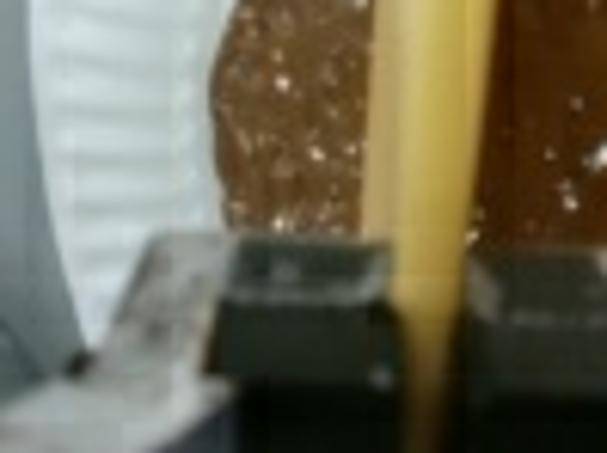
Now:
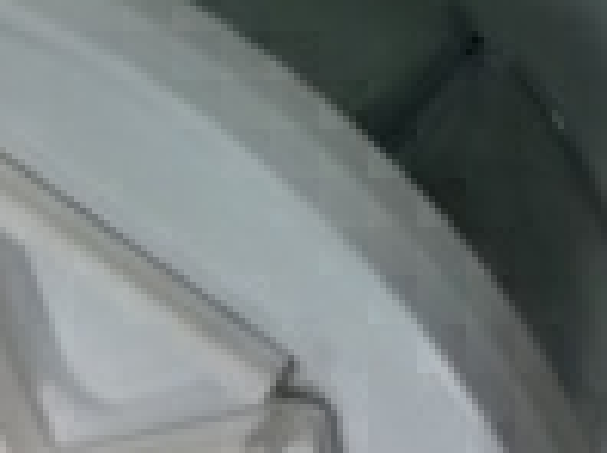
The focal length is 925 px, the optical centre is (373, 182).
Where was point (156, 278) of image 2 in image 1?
out of view
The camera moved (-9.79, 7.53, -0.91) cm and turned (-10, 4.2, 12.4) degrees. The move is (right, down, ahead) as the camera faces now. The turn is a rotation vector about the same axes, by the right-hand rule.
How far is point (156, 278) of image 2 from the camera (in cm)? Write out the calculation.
Match in image 1: out of view, so can't triangulate
Depth ≈ 18.8 cm
